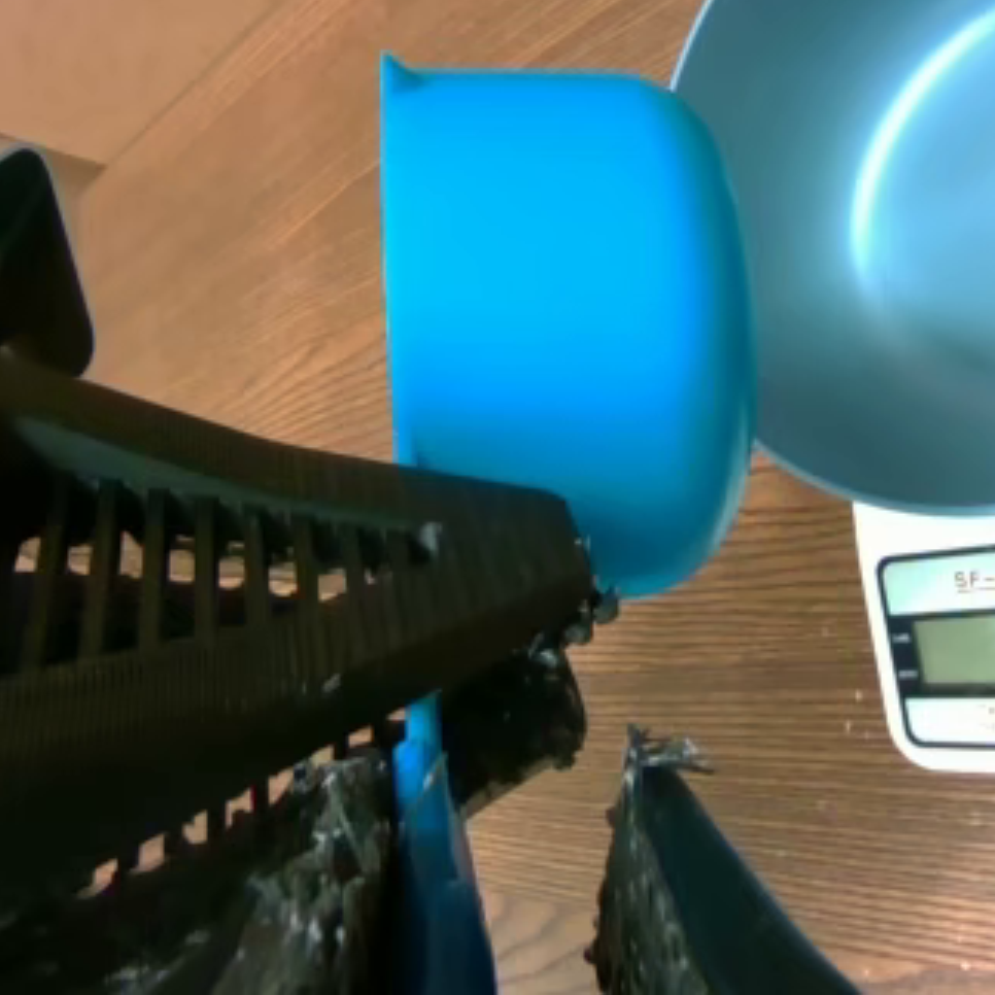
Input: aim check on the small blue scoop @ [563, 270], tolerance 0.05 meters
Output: yes
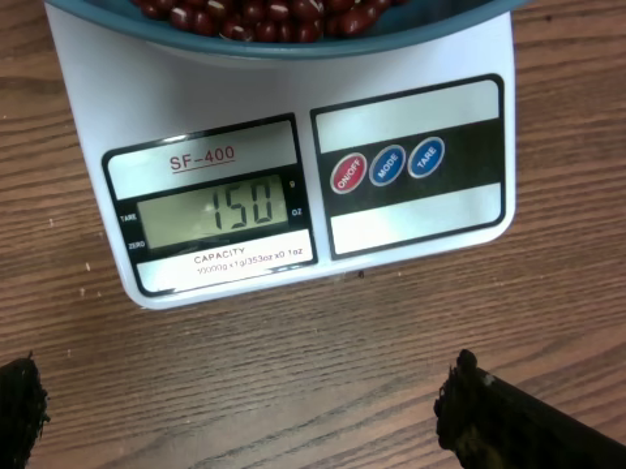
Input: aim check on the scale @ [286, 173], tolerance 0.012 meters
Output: no
